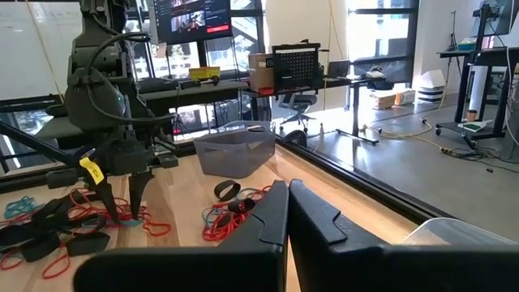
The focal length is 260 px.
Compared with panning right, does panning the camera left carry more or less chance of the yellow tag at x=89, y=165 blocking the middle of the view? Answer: more
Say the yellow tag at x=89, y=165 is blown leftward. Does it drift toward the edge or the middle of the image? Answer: the edge
